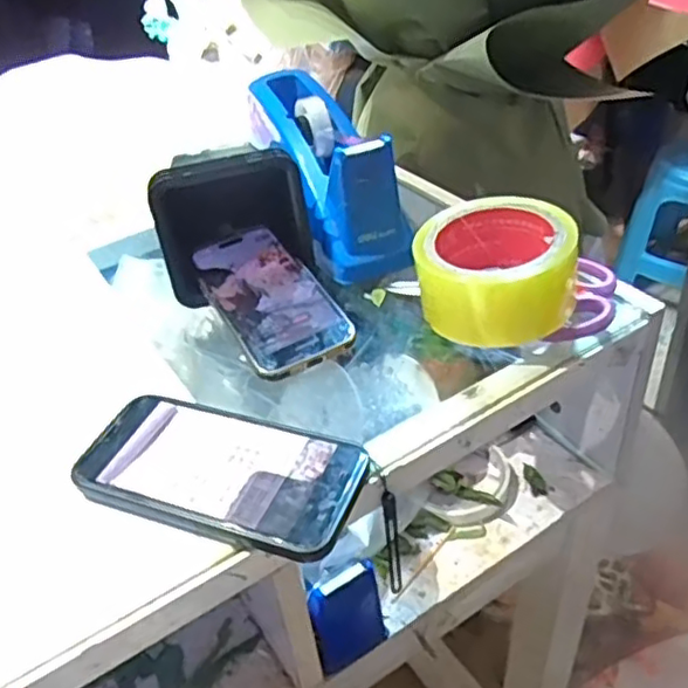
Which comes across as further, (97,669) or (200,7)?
(200,7)

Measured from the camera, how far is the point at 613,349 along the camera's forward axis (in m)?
0.468

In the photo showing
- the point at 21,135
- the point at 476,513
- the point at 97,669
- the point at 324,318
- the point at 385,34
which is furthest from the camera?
the point at 21,135

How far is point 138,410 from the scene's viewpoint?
1.427 ft

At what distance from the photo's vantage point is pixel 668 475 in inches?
23.92

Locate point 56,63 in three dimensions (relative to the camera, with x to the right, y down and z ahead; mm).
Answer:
(-438, -428, 1083)

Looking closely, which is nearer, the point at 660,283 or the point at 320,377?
the point at 320,377

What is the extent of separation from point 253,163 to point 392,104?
1.206 feet

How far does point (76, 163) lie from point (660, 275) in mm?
1325

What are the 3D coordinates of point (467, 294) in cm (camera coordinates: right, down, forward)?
(7.6, -3.1, 43.7)

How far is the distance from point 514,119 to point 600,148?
160.4 centimetres

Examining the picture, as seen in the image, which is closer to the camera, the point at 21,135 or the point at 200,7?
the point at 21,135

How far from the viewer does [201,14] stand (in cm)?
139.0

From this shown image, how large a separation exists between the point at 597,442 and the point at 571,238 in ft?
0.687

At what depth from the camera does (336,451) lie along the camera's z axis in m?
0.393

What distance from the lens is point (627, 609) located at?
3.481ft

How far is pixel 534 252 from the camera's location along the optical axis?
1.611ft

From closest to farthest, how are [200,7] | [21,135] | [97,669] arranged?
[97,669] → [21,135] → [200,7]

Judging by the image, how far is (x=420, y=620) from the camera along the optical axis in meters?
0.514

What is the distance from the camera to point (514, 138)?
30.33 inches

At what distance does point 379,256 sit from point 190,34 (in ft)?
3.645

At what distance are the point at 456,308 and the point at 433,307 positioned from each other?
0.055 ft

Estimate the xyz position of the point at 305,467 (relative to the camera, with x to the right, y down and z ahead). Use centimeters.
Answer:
(-2.1, 6.8, 38.9)
